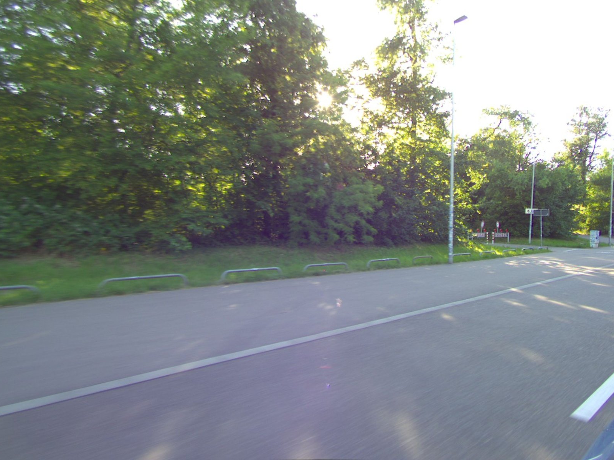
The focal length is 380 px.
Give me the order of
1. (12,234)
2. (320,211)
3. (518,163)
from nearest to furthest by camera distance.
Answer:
(12,234) < (320,211) < (518,163)

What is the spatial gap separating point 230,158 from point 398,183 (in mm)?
10313

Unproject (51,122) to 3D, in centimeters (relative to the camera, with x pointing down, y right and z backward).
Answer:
(-329, -809, -1240)

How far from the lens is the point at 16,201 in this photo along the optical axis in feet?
40.3

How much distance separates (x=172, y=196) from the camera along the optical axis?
1352 centimetres

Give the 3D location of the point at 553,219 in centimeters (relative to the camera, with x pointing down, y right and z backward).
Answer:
(-103, 2507, -3775)

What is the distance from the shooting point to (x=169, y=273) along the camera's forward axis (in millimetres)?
10633

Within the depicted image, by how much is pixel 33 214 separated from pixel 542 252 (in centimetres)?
2498

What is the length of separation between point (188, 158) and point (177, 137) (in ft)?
7.19

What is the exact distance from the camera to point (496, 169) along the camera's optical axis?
1508 inches

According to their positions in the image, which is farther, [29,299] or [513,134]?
[513,134]

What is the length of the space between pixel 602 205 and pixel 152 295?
211 ft

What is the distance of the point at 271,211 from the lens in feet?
52.5

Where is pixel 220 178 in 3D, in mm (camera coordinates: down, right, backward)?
(-2130, -3680, -16483)

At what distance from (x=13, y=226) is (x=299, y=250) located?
9802 millimetres

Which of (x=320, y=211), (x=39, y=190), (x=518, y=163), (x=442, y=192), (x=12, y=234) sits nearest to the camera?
(x=12, y=234)

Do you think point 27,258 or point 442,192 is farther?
point 442,192

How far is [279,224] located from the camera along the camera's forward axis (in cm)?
1843

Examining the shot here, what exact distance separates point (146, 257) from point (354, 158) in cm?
1153

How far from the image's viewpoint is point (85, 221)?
41.2ft

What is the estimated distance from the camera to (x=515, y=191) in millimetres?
36933

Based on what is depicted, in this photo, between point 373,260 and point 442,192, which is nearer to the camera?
point 373,260

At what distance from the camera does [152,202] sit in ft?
48.5
